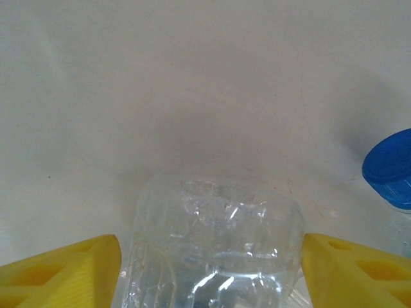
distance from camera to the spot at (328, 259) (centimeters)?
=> 7.4 cm
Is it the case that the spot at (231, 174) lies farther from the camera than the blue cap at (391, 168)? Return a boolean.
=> true
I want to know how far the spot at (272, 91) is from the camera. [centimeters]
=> 12.6 cm
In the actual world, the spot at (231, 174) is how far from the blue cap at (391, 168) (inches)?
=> 2.7 in
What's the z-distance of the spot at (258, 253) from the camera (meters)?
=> 0.121 m
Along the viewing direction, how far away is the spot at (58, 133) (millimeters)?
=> 120 mm
